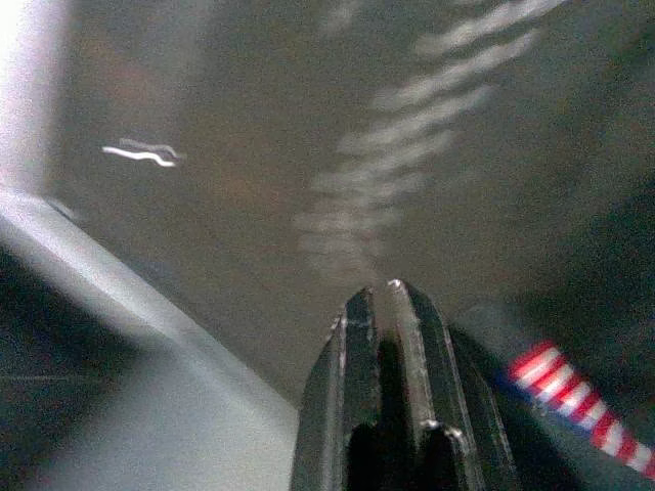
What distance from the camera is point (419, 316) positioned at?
81 millimetres

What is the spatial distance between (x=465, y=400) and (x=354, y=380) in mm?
19

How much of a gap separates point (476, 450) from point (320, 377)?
2.7 cm

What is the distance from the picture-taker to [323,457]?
0.06 metres

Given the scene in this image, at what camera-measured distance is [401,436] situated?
0.07 metres

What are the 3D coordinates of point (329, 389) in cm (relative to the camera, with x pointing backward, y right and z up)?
(-7.0, 0.0, -2.4)

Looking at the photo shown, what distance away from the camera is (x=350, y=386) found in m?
0.07

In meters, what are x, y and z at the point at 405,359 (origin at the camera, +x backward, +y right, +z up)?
(-0.076, 0.014, -0.021)

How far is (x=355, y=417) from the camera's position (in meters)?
0.06

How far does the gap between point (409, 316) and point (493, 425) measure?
0.02 meters

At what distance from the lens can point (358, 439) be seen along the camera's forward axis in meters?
0.06

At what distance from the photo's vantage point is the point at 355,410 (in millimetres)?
65

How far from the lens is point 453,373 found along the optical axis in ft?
0.24

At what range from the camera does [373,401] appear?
66 mm

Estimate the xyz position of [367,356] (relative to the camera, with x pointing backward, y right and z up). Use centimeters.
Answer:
(-7.6, 0.7, -2.0)
